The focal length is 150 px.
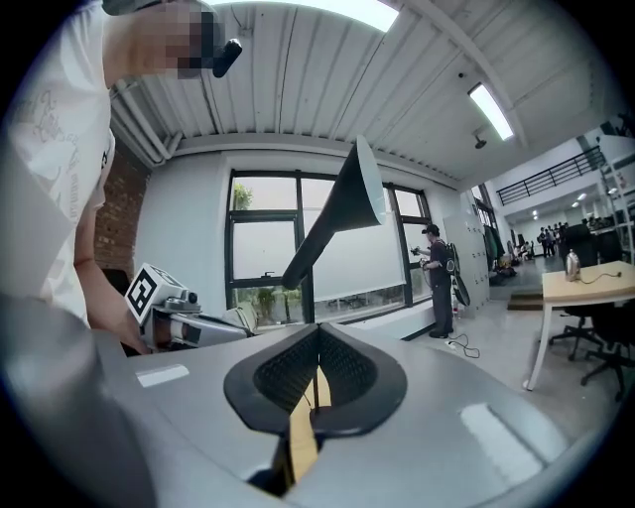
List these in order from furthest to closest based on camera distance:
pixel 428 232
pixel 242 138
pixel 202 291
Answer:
pixel 428 232, pixel 242 138, pixel 202 291

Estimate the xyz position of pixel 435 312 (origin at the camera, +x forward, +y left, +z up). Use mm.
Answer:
(1852, -1768, -943)

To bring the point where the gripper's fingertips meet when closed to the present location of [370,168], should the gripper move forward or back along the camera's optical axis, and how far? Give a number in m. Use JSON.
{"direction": "forward", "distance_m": 0.105}

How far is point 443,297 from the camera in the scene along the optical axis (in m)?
1.757

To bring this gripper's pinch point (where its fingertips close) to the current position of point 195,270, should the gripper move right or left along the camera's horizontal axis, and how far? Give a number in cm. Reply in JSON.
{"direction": "left", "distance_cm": 128.8}

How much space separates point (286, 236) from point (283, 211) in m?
0.332

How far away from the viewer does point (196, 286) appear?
1.288 meters

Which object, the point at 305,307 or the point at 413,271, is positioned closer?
the point at 305,307

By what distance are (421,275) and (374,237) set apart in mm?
1258

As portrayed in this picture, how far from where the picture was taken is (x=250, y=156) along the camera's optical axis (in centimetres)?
162.1

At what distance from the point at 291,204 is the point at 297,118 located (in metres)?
1.109

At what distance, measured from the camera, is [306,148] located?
174.4cm

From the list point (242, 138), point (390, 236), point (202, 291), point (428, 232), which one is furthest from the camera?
point (390, 236)

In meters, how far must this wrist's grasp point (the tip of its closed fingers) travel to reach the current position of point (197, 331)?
0.146

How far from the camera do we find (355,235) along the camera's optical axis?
7.192ft

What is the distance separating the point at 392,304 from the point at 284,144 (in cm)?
282.4

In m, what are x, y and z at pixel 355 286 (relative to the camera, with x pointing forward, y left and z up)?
(2.069, -0.523, -0.513)

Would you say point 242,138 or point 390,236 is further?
point 390,236

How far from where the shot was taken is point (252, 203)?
6.101 feet

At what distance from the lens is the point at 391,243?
235.7 cm

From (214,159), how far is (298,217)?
1364 mm

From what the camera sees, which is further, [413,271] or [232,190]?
[413,271]

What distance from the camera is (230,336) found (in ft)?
0.502

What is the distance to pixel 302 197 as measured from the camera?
6.596 ft

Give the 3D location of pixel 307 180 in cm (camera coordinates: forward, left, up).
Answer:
(214.1, 18.1, 106.5)

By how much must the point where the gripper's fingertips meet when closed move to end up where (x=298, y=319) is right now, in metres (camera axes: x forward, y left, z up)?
(1.701, 0.261, -0.841)

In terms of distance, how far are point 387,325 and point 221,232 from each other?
2.350 m
